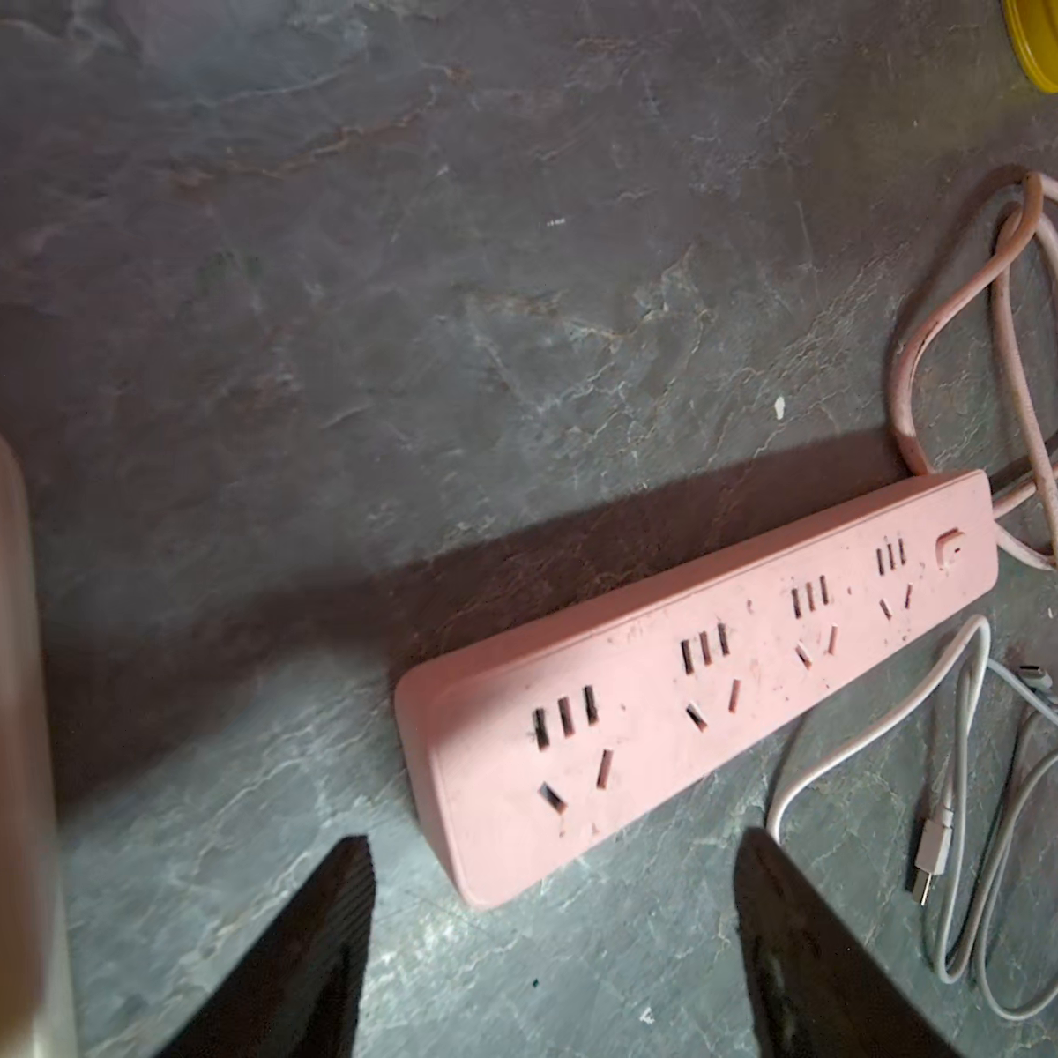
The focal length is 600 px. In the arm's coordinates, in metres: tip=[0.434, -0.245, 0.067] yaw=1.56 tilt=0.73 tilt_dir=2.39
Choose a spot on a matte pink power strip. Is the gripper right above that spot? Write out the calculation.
Matte pink power strip: pixel (562, 725)
Where the gripper would land: (485, 803)
Error right in the image ~ 0.018 m
Error up in the image ~ 0.011 m
Image right, in the arm's axes = (cos(yaw), sin(yaw)) = (cos(1.56), sin(1.56)) = (0.011, 1.000)
Image up, in the arm's axes = (-sin(yaw), cos(yaw)) = (-1.000, 0.011)
Move = error right * image right + error up * image up = 0.018 * (0.011, 1.000) + 0.011 * (-1.000, 0.011) = (-0.011, 0.018) m
New position = tip + move = (0.434, -0.245) + (-0.011, 0.018) = (0.423, -0.227) m
Distance to move = sqrt((-0.011)**2 + 0.018**2) = 0.021 m
Lined up (within 0.02 m)? 0.021 >= 0.02, so no
